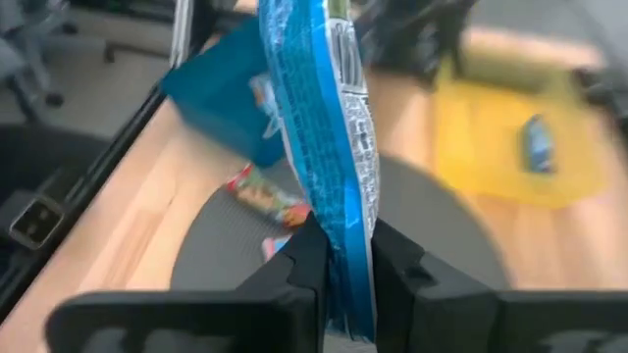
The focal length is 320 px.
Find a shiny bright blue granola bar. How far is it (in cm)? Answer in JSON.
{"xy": [324, 137], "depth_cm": 8.8}
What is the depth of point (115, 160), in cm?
41.9
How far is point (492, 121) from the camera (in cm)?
50.9
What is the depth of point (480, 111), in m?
0.521
